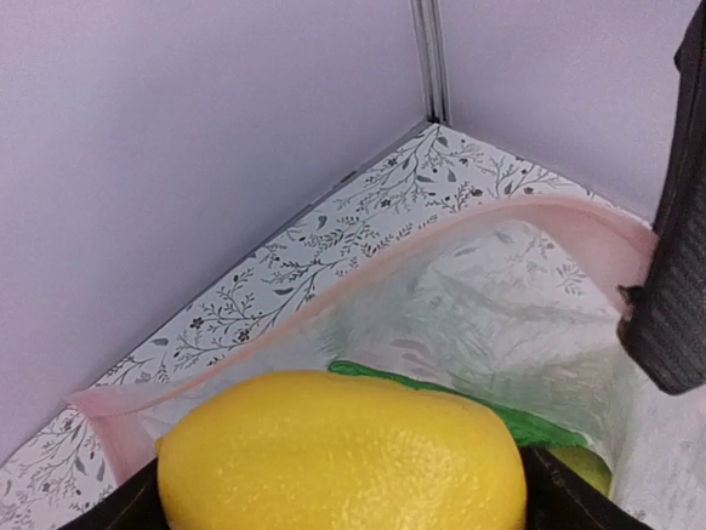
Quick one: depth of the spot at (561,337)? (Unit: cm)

It's about 37.7cm away.

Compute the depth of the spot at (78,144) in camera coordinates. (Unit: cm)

34.9cm.

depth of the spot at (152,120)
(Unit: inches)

I'd say 15.5in.

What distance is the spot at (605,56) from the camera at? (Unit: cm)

I'd estimate 40.9cm.

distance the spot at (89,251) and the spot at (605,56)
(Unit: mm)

Somewhere around 670mm.

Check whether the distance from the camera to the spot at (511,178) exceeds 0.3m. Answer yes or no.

Yes

